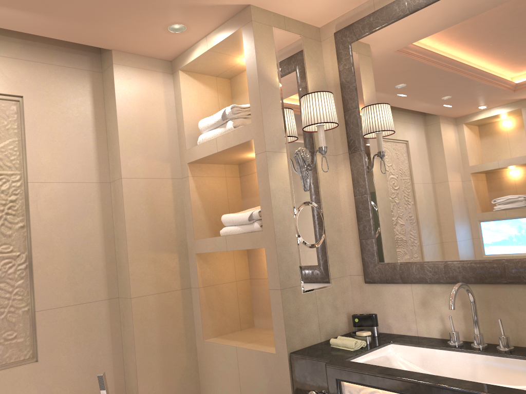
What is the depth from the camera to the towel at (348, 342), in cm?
204.5
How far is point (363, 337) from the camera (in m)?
2.094
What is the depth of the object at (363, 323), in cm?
220.5
